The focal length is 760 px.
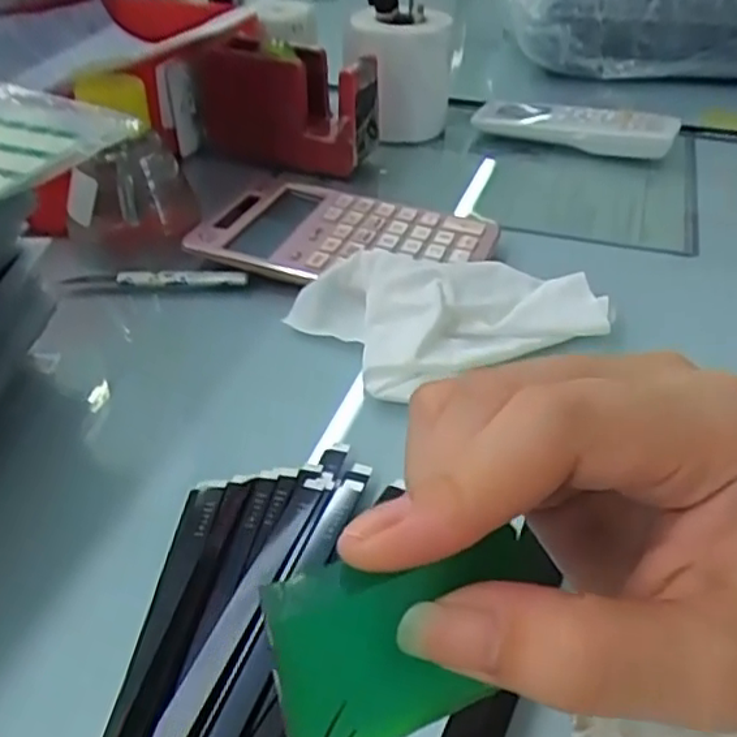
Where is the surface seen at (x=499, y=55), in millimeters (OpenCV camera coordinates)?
(139, -333, 807)

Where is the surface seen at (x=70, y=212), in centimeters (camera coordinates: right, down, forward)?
(-18.2, -9.5, 46.5)

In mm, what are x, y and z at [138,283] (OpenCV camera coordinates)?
(-137, -51, 451)

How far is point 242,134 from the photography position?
1.945 feet

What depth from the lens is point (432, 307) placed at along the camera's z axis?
394 millimetres

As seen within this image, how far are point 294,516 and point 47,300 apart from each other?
0.185 m

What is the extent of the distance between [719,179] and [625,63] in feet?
0.526

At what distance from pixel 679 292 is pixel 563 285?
449 mm

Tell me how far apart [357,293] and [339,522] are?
160 mm

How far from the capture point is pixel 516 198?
2.043ft

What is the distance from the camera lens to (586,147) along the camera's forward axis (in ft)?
1.979

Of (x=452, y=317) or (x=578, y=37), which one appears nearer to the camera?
(x=452, y=317)

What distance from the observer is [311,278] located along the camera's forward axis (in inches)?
17.35

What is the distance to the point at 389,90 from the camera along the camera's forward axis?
0.634m

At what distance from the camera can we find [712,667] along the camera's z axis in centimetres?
13.9

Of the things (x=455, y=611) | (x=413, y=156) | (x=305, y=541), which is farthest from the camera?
(x=413, y=156)

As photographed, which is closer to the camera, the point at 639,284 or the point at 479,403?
the point at 479,403

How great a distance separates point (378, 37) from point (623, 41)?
0.858 feet

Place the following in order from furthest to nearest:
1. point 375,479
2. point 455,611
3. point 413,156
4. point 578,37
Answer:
point 578,37
point 413,156
point 375,479
point 455,611

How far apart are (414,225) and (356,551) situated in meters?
0.369

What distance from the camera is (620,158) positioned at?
0.594 metres

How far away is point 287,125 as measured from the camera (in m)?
0.573

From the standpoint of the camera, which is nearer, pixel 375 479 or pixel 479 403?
pixel 479 403
